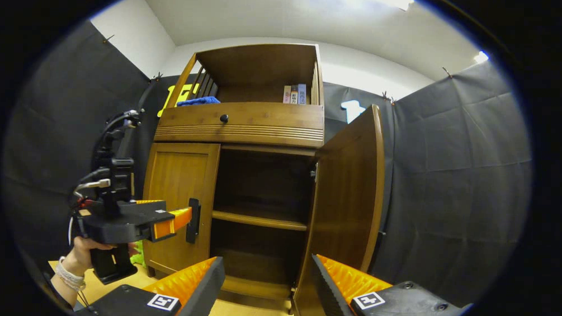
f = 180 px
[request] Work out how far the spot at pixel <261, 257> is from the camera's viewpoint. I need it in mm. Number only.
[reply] 750
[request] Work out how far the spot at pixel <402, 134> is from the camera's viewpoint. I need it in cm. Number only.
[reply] 101.2
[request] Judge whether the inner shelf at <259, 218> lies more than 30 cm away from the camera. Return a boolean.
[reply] True
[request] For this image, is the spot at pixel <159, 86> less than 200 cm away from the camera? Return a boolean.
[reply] True
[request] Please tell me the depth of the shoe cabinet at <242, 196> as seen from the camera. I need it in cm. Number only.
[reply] 83.4
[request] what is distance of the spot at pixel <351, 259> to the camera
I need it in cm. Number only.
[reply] 17.4
